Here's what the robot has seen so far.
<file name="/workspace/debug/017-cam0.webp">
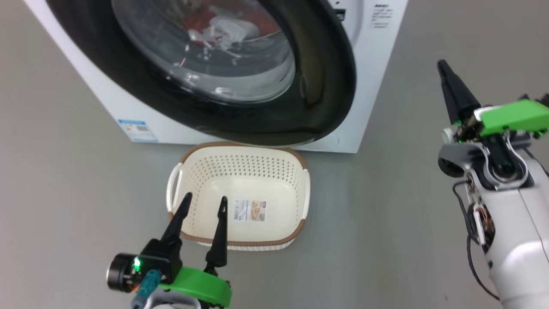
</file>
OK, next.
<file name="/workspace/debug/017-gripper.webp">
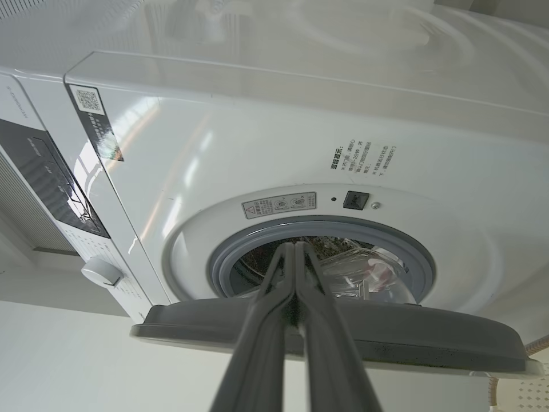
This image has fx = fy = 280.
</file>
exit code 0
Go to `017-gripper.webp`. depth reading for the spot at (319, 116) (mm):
213
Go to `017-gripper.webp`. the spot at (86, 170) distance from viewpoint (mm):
274
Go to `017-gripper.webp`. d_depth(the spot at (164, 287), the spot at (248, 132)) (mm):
208
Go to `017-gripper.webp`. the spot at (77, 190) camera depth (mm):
299
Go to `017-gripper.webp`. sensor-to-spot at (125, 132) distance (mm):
236
